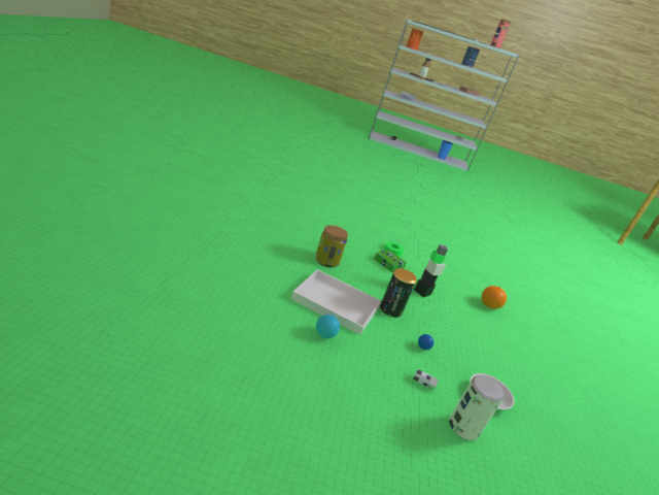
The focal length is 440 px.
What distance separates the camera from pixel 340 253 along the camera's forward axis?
1.321 meters

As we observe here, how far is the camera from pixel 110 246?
3.707 feet

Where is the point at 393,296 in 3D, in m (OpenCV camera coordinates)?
(0.171, 0.130, 1.173)

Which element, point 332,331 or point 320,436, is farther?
point 332,331

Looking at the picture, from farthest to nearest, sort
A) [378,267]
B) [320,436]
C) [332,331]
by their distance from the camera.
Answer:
[378,267] → [332,331] → [320,436]

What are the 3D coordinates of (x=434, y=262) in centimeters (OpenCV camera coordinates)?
(30.6, 4.4, 129.6)

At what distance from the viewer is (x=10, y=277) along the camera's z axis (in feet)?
3.082

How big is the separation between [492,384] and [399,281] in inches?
14.15

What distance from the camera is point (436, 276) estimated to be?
131.1cm

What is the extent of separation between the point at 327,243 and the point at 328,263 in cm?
6.4

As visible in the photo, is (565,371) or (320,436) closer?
(320,436)

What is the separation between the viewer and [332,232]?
130.1cm

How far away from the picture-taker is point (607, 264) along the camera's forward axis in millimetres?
2064

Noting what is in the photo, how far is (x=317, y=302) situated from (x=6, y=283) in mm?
689

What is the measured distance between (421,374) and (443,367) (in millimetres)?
108

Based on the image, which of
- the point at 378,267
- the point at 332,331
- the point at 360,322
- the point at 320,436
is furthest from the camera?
the point at 378,267

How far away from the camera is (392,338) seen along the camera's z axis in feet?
3.680

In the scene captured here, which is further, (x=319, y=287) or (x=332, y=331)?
(x=319, y=287)

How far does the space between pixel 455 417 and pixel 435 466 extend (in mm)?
118

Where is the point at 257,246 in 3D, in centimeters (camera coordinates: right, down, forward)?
(-21.5, -0.2, 133.1)

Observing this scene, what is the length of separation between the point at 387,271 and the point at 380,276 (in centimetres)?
5.2

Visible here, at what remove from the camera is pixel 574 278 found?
179.9 centimetres

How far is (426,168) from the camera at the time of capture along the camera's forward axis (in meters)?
2.675
